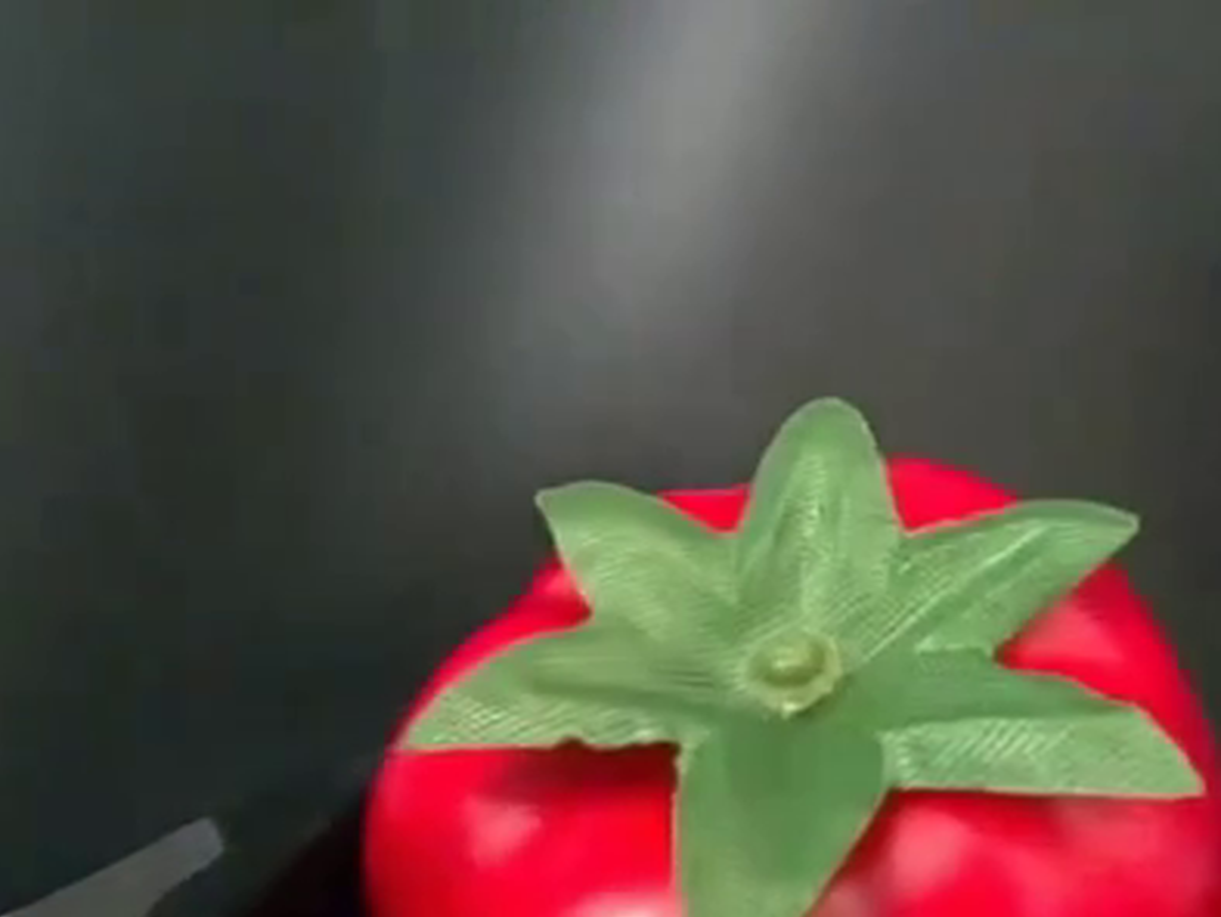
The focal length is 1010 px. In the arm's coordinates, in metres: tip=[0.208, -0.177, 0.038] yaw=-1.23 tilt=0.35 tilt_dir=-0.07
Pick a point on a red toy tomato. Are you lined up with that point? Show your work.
Red toy tomato: pixel (810, 838)
Going straight down, the gripper lands at: (780, 740)
Gap right in the picture ~ -0.009 m, ignoring height (the point only appears right of the landing spot because of the viewpoint)
Gap up in the picture ~ 0.003 m
Picture right, in the arm's axes = (cos(yaw), sin(yaw)) = (cos(-1.23), sin(-1.23)) = (0.334, -0.942)
Picture up, in the arm's axes = (-sin(yaw), cos(yaw)) = (0.942, 0.334)
Move = gap right * picture right + gap up * picture up = -0.009 * (0.334, -0.942) + 0.003 * (0.942, 0.334) = (0.000, 0.009) m
Goal = tip + move = (0.208, -0.177) + (0.000, 0.009) = (0.208, -0.168) m
Length of the move = sqrt(0.000**2 + 0.009**2) = 0.009 m
Lined up (within 0.02 m)? 0.009 < 0.02, so yes
